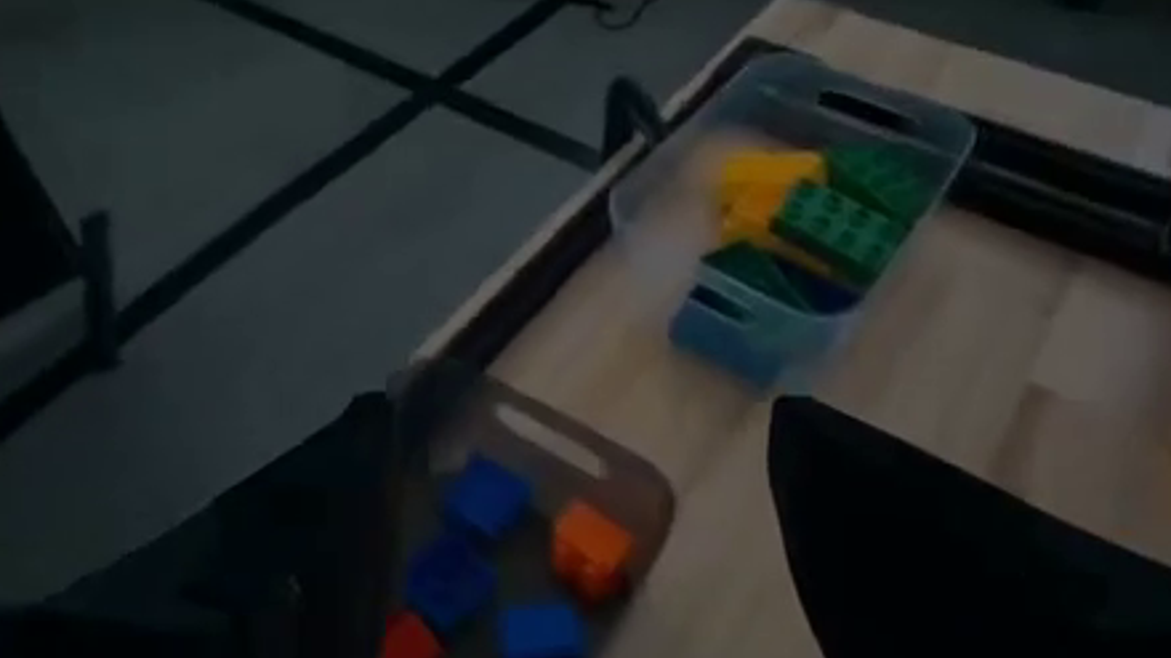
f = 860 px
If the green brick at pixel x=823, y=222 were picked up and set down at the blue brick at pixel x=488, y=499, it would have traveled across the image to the left.
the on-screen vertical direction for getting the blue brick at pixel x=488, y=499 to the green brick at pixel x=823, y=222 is up
